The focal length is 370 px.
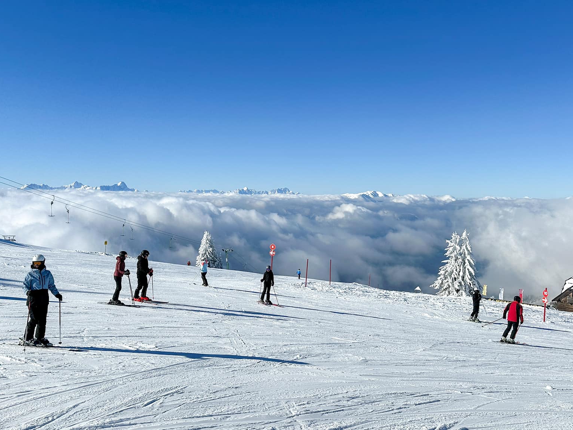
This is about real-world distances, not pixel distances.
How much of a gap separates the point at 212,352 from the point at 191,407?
281cm

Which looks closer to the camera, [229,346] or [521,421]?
[521,421]

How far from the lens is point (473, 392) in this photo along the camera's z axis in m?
7.11

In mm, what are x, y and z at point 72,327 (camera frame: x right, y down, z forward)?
(-5365, 2817, 8784)

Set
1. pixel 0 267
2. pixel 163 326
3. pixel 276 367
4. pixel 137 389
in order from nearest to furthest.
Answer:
1. pixel 137 389
2. pixel 276 367
3. pixel 163 326
4. pixel 0 267

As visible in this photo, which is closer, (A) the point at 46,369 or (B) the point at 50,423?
(B) the point at 50,423

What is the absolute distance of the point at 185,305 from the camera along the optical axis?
44.9ft

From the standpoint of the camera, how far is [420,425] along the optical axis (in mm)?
5374

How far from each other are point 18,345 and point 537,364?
12.2 meters

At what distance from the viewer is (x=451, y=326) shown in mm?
15948

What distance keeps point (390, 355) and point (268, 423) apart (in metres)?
5.18

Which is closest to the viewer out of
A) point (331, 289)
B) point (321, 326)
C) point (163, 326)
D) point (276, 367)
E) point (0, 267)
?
point (276, 367)

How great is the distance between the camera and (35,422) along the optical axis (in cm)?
416

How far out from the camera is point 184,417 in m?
4.70

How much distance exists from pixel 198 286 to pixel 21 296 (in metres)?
9.05

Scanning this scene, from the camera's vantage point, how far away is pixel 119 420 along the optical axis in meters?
4.40

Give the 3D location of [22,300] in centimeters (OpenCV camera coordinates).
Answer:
(-878, 285, 1151)

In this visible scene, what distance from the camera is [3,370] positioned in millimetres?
5593

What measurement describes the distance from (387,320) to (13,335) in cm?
1268

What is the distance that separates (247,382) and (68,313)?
274 inches

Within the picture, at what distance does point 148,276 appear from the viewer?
21791 mm

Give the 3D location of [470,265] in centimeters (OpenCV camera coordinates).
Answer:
(2360, 665, 5117)

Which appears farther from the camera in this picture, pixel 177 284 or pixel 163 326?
pixel 177 284
